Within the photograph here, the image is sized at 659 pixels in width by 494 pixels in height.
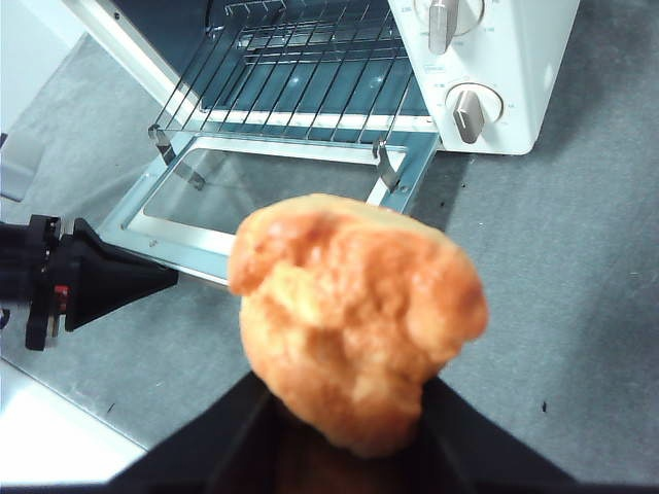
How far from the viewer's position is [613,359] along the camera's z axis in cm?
27.3

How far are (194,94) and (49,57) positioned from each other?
549 millimetres

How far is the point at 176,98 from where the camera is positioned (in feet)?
1.576

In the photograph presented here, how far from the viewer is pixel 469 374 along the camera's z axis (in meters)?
0.303

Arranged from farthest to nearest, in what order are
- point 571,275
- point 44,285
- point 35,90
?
1. point 35,90
2. point 44,285
3. point 571,275

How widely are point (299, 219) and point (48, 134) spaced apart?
791 mm

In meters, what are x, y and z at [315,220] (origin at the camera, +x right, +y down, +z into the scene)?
(-0.004, -0.005, 0.088)

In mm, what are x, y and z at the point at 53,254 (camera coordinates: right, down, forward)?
(-213, 7, 349)

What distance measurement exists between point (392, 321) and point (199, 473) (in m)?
0.039

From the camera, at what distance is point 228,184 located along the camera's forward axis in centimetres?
49.2

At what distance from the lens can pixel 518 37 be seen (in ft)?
0.808

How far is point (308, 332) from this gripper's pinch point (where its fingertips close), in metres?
0.046

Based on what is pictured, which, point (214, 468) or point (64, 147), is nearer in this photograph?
point (214, 468)

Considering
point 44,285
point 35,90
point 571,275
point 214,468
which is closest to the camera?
point 214,468

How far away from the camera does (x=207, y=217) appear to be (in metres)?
0.481

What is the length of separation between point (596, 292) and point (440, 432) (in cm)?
25.9

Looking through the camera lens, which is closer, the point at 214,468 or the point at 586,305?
the point at 214,468

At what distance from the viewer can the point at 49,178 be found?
0.653 metres

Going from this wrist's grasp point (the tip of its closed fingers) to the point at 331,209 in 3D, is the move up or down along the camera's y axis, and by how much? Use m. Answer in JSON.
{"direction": "up", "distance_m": 0.037}

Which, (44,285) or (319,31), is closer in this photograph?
(44,285)

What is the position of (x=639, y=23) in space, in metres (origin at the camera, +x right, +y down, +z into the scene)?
(0.242, -0.178, 0.371)

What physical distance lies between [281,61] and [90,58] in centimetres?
48.0

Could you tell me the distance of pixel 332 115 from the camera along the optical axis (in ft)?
1.319

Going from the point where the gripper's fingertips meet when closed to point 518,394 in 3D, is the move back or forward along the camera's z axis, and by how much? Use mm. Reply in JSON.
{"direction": "forward", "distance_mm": 162}

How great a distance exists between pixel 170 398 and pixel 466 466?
37.2 cm

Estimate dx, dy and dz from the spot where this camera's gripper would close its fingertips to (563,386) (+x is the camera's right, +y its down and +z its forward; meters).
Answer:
(0.133, 0.054, 0.154)

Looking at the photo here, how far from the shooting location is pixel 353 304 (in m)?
0.081
